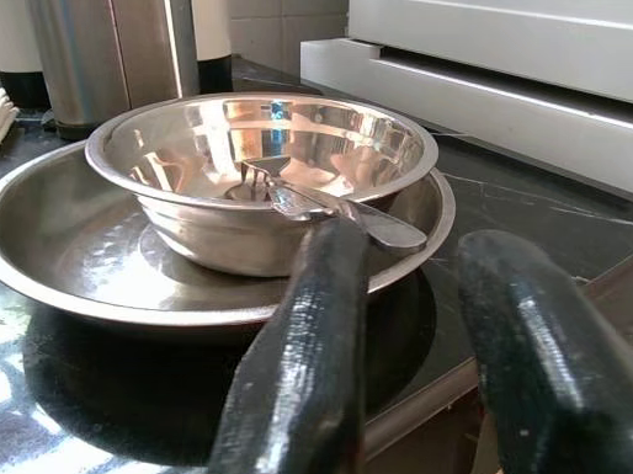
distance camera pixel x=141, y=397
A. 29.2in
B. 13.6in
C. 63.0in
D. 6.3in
D

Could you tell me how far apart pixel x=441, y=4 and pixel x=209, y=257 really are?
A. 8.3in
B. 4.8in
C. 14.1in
C

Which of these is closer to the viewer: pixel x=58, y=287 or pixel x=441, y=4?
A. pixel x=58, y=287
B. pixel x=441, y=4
A

